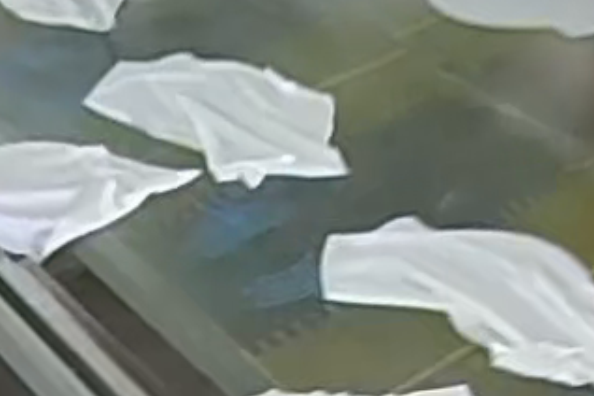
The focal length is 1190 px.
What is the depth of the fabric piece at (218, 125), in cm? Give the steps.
Endpoints: (84, 103), (337, 148)
Actual span ~ 31.6 cm
Span in the image = sqrt((337 - 84)**2 + (148 - 103)**2) = 257 px
Distance = focal length * actual span / span in the image = 1190 * 31.6 / 257 = 146.3 cm
